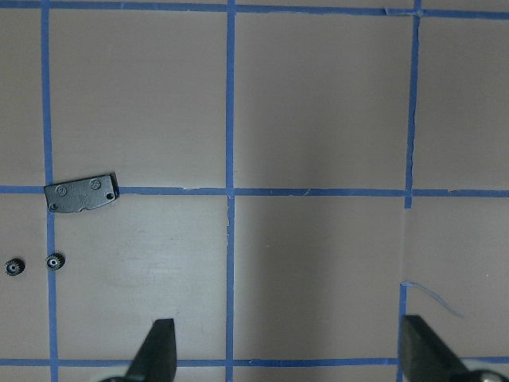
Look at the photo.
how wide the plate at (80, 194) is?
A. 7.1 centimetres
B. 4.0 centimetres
B

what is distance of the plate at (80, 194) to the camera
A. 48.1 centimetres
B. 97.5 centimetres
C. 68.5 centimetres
A

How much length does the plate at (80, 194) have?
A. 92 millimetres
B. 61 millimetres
A

